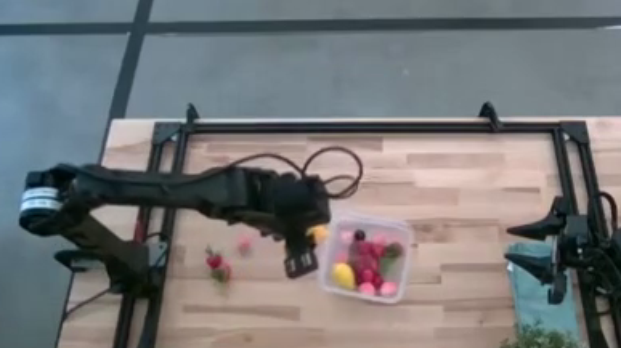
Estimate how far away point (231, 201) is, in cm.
71.4
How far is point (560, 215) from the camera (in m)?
0.872
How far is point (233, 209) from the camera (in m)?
0.720
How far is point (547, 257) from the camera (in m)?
0.825
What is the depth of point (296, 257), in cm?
85.5
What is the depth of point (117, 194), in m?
0.671
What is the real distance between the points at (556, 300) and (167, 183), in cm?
61.5
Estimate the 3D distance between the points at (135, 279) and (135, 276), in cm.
1.7
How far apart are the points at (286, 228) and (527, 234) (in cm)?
41.7
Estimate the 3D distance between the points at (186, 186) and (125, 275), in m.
0.296
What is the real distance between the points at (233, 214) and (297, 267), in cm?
17.5
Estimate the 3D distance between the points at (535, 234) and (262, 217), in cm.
47.4
